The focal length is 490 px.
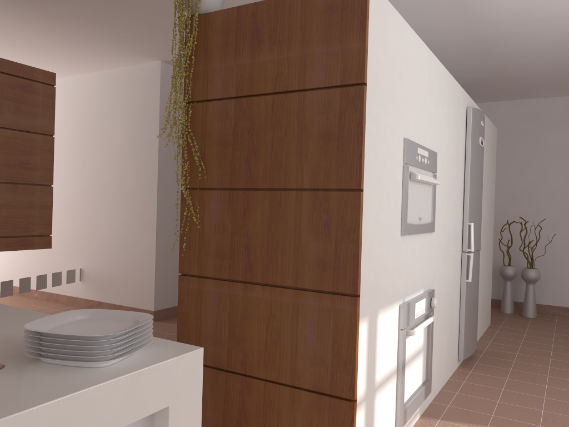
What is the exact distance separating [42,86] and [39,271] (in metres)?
3.05

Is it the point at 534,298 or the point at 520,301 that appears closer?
the point at 534,298

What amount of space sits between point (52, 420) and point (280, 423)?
1382 millimetres

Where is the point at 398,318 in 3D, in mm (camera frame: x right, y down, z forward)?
(532, 490, 2305)

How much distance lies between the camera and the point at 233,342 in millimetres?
2152

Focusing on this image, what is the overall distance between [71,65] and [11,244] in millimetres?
2517

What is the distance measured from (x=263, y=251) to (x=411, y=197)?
0.82m

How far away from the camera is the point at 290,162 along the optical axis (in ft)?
6.60

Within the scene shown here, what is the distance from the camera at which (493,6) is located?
10.7 ft

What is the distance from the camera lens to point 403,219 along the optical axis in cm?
230

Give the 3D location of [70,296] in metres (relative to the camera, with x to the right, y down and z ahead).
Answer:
(-2.33, 0.90, 5.37)

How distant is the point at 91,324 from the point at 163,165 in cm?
385

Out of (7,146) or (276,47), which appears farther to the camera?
(7,146)

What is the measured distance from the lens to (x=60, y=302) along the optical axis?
214 inches

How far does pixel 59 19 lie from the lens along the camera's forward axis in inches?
146

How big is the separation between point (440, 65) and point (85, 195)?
3907 mm

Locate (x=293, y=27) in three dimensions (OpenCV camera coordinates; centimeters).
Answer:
(4, -76, 201)

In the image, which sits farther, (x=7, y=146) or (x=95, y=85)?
(x=95, y=85)

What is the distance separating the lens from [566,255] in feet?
18.4

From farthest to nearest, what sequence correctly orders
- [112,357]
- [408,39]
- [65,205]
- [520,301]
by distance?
1. [520,301]
2. [65,205]
3. [408,39]
4. [112,357]

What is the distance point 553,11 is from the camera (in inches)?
130

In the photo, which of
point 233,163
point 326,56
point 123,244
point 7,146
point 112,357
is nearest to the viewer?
point 112,357

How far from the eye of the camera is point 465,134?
3.60m
